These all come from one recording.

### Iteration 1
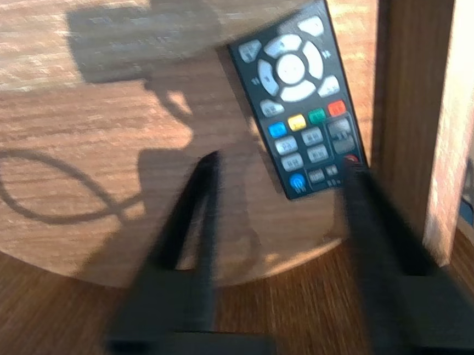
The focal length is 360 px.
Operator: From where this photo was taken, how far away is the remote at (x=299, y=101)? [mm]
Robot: About 178 mm from the camera.
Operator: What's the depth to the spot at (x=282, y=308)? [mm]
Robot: Maybe 207 mm.

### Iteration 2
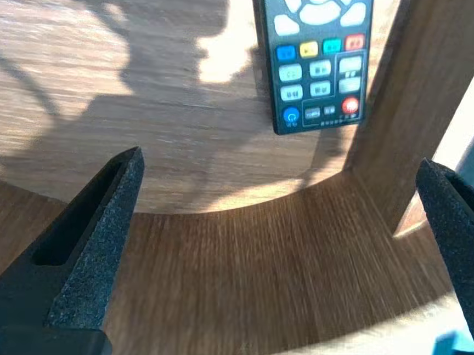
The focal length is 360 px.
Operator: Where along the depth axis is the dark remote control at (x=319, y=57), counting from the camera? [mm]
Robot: Its depth is about 171 mm.
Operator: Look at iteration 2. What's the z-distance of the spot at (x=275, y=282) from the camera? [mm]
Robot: The spot at (x=275, y=282) sits about 181 mm away.
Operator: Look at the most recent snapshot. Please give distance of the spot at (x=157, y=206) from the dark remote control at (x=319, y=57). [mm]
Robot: About 135 mm, straight-line.
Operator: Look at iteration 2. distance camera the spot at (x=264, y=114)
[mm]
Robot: Maybe 198 mm.
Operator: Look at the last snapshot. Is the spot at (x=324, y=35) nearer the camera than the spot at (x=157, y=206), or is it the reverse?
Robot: I'd say the spot at (x=324, y=35).
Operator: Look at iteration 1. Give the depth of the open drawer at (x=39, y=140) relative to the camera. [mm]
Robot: The depth is 210 mm.
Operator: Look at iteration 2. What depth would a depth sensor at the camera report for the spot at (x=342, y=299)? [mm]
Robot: I'd estimate 159 mm.
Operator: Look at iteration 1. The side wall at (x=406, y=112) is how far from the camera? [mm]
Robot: Its depth is about 166 mm.
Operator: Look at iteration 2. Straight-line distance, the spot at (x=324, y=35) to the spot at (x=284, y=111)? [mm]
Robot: It's about 42 mm.
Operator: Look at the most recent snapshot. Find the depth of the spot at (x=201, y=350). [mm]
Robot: I'd say 161 mm.
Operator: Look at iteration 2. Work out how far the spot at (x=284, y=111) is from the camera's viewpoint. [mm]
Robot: About 188 mm from the camera.
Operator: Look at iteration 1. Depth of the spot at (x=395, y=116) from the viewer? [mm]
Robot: About 178 mm from the camera.
